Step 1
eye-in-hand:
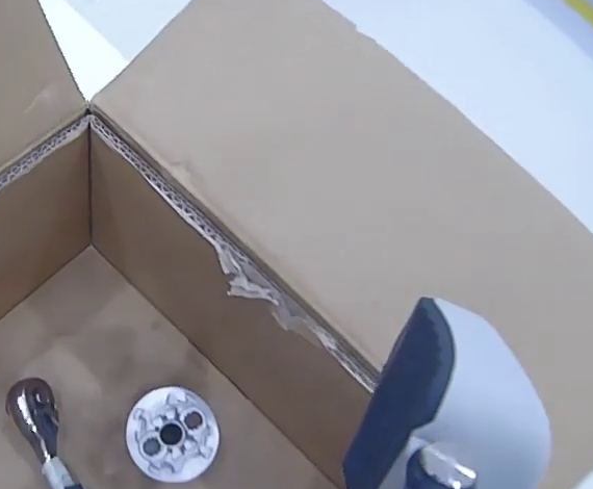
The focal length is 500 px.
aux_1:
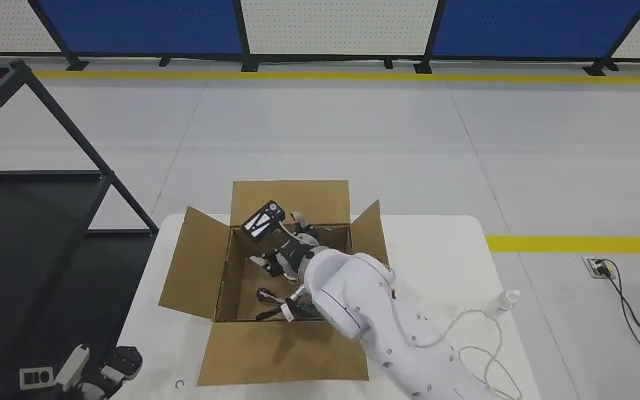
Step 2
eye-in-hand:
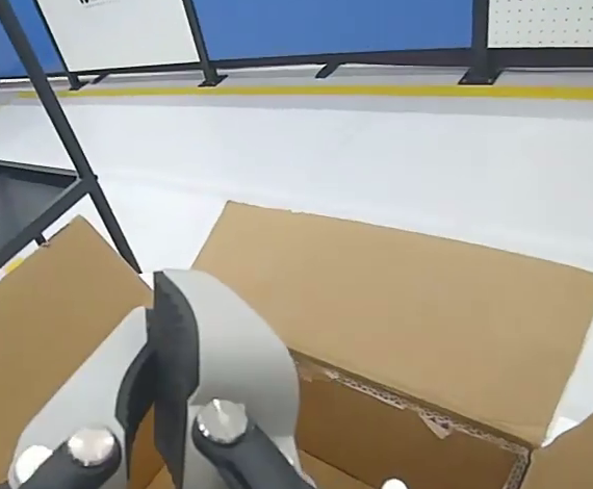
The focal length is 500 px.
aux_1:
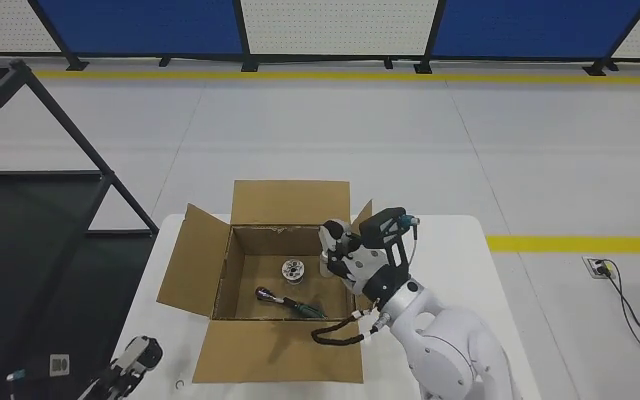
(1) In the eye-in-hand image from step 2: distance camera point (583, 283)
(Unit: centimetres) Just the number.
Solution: 35.2
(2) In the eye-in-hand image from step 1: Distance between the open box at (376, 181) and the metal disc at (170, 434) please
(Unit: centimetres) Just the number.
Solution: 19.1
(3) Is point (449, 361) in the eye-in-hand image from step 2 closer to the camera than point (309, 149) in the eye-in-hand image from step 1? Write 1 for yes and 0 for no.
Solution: 0
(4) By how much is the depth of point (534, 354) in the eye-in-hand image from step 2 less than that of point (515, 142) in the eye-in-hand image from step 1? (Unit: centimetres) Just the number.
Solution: 123.4
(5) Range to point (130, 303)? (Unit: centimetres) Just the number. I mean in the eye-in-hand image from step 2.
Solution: 43.0
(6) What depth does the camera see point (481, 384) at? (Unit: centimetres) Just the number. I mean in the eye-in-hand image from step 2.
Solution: 33.2
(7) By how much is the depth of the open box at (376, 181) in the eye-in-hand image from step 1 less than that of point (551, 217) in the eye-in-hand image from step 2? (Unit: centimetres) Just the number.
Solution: 135.8
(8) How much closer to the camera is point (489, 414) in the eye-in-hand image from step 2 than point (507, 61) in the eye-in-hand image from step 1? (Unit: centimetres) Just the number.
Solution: 137.7
